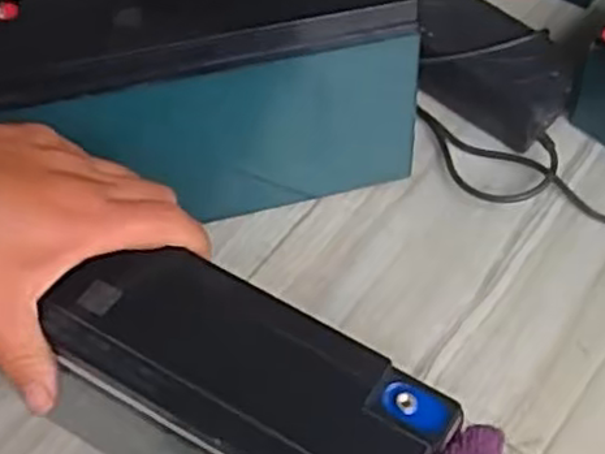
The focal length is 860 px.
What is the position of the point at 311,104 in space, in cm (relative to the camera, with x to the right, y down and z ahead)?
(0.9, -9.3, 66.7)

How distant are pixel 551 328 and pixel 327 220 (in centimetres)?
18.4

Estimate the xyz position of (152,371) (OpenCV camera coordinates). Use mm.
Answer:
(-65, 64, 392)

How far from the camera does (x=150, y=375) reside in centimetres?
39.3

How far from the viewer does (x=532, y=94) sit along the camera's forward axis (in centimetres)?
63.4

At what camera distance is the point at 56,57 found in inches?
20.23

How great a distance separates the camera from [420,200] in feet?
2.127

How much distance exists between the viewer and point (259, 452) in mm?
372

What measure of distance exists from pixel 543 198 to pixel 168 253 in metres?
0.323

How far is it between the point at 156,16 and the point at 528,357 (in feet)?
1.043

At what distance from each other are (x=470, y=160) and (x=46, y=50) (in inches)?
12.37

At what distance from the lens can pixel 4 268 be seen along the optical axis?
1.283ft

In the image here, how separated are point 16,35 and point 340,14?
184 mm

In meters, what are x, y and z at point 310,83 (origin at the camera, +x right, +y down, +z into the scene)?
(0.008, -0.107, 0.653)

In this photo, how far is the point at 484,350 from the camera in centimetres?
56.6

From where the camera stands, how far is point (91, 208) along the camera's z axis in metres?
0.410

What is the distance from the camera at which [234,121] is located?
673 millimetres
